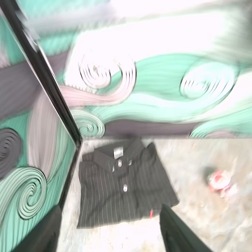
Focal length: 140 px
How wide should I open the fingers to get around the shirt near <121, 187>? Approx. 255mm.
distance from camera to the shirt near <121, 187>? Approx. 406mm.
